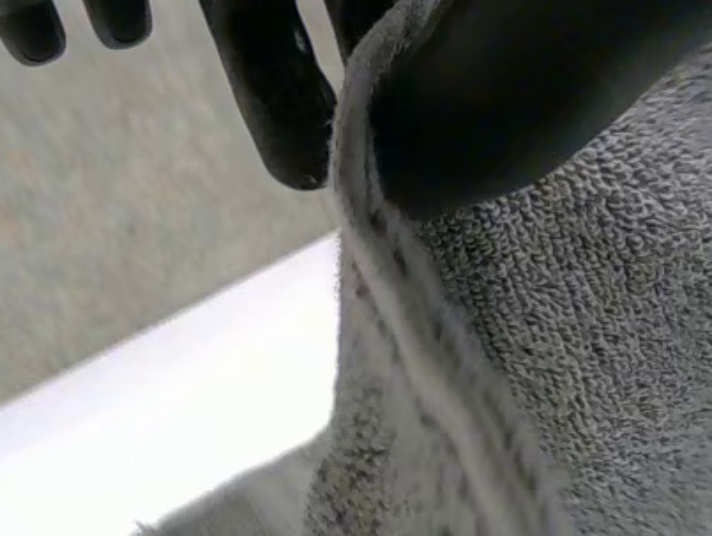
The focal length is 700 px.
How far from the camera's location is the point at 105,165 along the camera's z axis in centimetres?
66.4

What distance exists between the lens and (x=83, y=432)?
1.747 ft

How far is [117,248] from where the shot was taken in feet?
2.239

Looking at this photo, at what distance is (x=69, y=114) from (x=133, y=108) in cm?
6.0

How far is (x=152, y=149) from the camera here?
0.681 meters

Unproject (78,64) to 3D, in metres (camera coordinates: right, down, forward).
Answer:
(-0.263, -0.193, 0.638)

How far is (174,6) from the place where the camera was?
0.666m

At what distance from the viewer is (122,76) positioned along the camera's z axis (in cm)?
65.6

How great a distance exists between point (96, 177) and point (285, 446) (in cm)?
37.9

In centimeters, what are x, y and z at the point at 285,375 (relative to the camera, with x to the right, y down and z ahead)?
(-5.1, 7.6, 49.6)

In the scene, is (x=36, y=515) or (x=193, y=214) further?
(x=193, y=214)

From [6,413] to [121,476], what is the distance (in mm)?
250

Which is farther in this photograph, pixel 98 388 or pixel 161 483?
pixel 98 388

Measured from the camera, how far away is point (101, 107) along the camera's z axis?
2.142 ft

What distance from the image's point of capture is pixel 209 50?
0.688 m

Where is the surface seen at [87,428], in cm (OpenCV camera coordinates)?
(-21.0, 12.5, 53.6)

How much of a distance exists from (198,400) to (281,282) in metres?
0.197

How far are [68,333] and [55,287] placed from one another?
48mm

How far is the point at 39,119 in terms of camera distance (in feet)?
2.070

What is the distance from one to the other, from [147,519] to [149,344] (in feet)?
0.920

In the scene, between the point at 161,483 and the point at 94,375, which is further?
the point at 94,375
